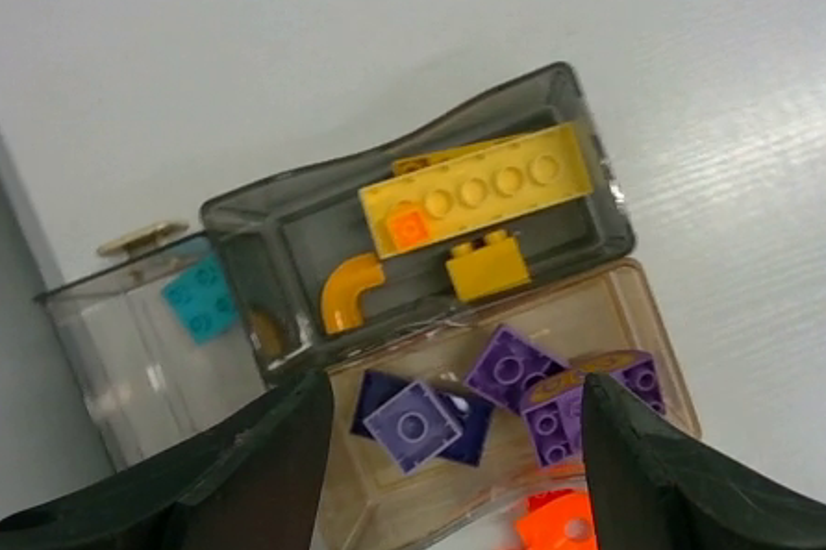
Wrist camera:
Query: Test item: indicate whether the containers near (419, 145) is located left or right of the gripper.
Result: left
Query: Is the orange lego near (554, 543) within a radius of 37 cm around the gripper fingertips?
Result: Yes
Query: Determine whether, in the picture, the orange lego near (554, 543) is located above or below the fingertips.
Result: Below
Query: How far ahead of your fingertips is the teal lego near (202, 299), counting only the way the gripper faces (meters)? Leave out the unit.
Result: 0.135
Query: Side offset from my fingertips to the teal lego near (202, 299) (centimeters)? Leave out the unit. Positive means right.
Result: -12.4
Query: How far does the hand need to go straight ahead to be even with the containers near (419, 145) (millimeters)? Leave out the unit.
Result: 166
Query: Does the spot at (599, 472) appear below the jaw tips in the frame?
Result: Yes
